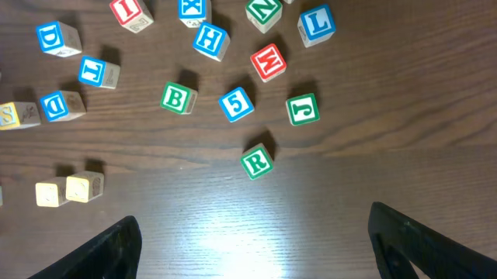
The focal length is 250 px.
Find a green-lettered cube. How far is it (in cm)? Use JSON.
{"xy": [180, 95], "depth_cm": 28.6}
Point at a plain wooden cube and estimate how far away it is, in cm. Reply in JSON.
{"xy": [85, 182], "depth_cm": 31.0}
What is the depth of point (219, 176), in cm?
32.4
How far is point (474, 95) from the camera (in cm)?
28.6
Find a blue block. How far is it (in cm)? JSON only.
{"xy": [235, 103], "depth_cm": 28.1}
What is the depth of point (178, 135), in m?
0.32
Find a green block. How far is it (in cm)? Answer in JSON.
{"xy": [256, 160], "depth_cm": 28.6}
